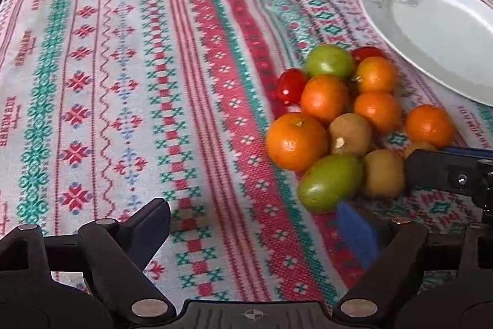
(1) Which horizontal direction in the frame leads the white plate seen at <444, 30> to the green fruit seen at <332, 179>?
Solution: left
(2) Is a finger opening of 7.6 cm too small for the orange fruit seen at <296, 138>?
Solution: no
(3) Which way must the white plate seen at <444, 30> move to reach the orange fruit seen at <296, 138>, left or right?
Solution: left
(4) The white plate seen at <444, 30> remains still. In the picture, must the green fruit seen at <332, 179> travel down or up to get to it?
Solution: up
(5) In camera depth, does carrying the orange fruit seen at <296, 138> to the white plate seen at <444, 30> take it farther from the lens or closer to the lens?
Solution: farther
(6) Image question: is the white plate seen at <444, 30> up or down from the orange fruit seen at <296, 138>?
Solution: up
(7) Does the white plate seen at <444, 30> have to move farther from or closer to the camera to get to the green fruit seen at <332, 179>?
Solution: closer
